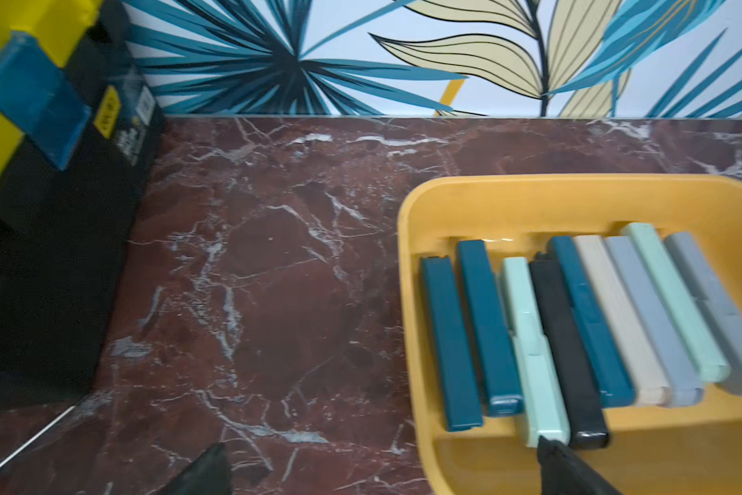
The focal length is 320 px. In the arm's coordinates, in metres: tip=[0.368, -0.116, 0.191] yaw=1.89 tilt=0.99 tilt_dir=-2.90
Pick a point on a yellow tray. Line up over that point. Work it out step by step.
Yellow tray: pixel (729, 466)
Where the gripper would land: (359, 462)
Gap right in the image ≈ 0.293 m
Gap up in the image ≈ -0.004 m
Image right, in the arm's axes = (cos(yaw), sin(yaw)) = (cos(1.89), sin(1.89)) = (-0.314, 0.949)
Image up, in the arm's axes = (-sin(yaw), cos(yaw)) = (-0.949, -0.314)
Move = gap right × image right + gap up × image up = 0.293 × (-0.314, 0.949) + (-0.004) × (-0.949, -0.314) = (-0.088, 0.279) m
New position = tip + move = (0.368, -0.116) + (-0.088, 0.279) = (0.280, 0.163) m
Length of the move = √((-0.088)² + 0.279²) = 0.293 m
Lined up before the move (within 0.02 m)? 0.293 ≥ 0.02, so no
